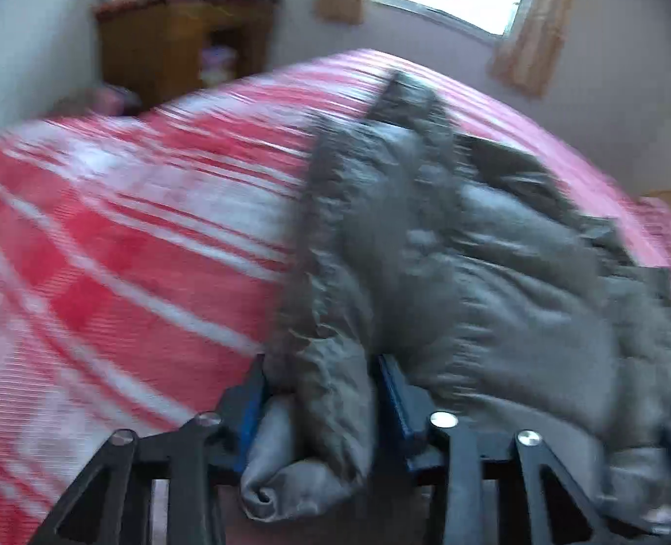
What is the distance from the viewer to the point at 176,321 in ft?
0.40

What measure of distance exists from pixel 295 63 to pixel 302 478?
2.48 m

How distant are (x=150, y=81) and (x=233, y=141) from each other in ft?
4.75

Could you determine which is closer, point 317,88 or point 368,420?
point 368,420

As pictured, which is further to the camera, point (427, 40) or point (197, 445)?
point (427, 40)

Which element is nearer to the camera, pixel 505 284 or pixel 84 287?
pixel 84 287

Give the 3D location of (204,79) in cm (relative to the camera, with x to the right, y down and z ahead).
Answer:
(-71.7, -109.5, 133.4)

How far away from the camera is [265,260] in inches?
6.29

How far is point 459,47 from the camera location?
4.934 ft

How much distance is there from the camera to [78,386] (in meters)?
0.09

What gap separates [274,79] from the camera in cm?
40.6

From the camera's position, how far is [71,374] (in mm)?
88

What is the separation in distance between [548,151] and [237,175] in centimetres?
85.0

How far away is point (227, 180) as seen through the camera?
0.653 ft

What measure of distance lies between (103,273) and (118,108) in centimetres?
151.6

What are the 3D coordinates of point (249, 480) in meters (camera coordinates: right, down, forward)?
(-0.022, 0.053, 0.063)

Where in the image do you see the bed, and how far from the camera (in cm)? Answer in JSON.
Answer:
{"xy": [75, 250], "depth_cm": 12.8}

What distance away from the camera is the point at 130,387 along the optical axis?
97mm
